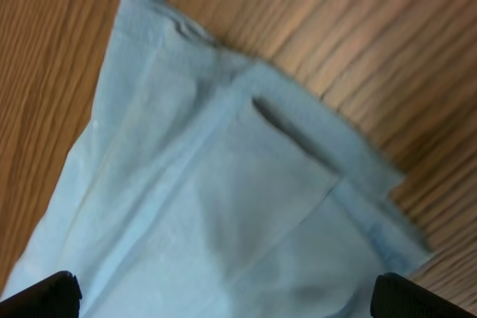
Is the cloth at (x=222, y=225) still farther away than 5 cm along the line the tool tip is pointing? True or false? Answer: true
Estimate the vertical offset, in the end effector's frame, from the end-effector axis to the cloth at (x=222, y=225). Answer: down: 2.3 cm
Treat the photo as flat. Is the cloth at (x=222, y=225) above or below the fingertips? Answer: above
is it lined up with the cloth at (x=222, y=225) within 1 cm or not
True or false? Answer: false
